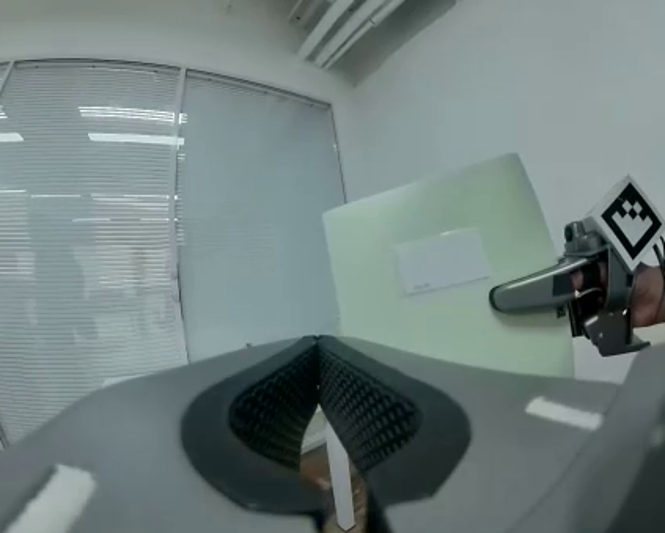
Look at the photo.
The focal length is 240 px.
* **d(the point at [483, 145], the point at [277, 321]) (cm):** 154
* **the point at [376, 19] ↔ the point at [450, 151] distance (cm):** 113
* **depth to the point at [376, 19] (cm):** 113
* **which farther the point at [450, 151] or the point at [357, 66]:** point at [357, 66]
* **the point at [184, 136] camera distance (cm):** 100
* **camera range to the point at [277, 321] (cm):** 128
